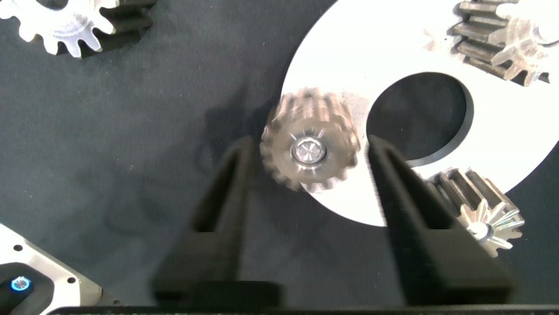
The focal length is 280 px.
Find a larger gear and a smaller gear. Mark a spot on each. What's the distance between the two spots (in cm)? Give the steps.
Larger gear: at (73, 25), depth ≈ 10.2 cm
Smaller gear: at (310, 150), depth ≈ 10.8 cm
Difference in the image plane ≈ 9.7 cm
Depth difference = 10.8 − 10.2 = 0.6 cm
Straight-line distance = √(difference in the image plane² + depth difference²) = √(9.7² + 0.6²) = 9.7 cm
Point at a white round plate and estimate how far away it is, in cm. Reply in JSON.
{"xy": [349, 52], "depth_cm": 12.4}
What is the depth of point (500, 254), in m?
0.185
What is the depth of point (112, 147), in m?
0.166
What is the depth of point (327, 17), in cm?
11.6
